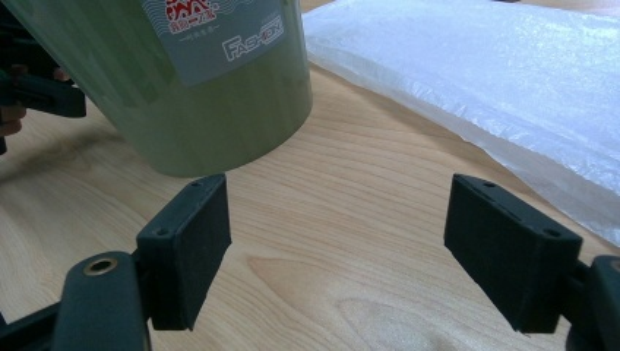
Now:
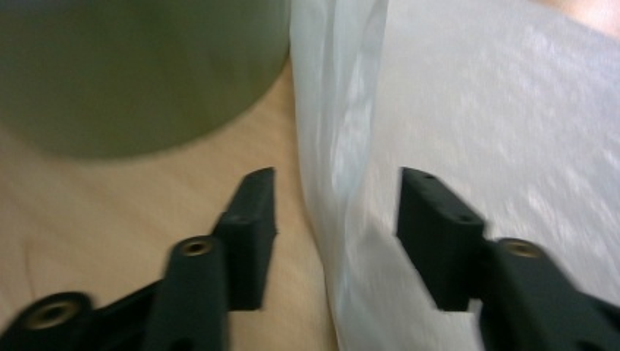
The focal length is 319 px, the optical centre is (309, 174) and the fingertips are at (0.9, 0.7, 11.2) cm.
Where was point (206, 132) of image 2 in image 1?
[270, 149]
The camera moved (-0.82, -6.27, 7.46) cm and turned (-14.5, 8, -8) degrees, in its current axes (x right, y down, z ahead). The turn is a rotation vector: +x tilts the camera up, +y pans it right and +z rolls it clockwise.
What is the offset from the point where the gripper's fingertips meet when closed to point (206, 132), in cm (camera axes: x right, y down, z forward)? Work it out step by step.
In image 1: (270, 149)
Lens distortion: small
Corrected for the turn = (270, 149) rotated by (14.5, -8, 8) degrees = (230, 53)
Shift in y = 53 - 132 = -79 px
Pixels from centre = 53 - 174 = -121 px
Depth = (focal length · move down - pixels from centre · move ahead) / shift = (319 · (-6.27) - (-121) · 7.46) / (-79) = (-2000.13 - (-902.66)) / (-79) = -1097.47 / (-79) = 13.9 cm
Right of the camera = (x - centre x) · depth / focal length = (206 - 309) · 13.9 / 319 = -4.5 cm
Down from the camera = (y - centre y) · depth / focal length = (132 - 174) · 13.9 / 319 = -1.8 cm
From the fingertips = (right, down, depth) - fingertips = (-4.5, -1.8, 13.9) - (0.9, 0.7, 11.2) = (-5.4, -2.5, 2.7) cm
Between the fingers? no
